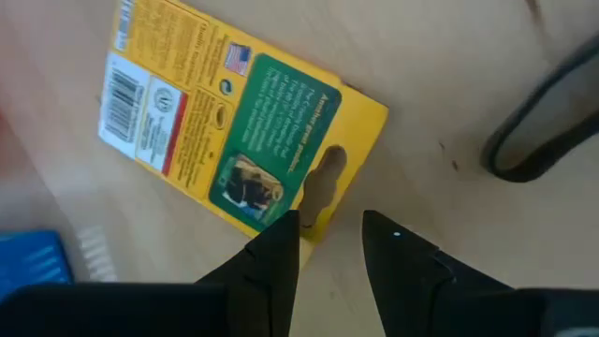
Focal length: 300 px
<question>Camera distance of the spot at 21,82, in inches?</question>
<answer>6.5 inches.</answer>
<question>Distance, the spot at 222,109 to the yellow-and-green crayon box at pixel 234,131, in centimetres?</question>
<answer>1.0 centimetres.</answer>
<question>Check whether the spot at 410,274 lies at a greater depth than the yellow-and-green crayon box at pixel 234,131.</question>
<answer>No.</answer>
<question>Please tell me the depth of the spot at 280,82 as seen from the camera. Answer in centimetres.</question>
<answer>10.7 centimetres.</answer>
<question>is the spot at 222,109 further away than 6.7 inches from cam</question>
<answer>No.</answer>
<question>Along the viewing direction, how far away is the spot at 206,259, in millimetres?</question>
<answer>145 millimetres.</answer>
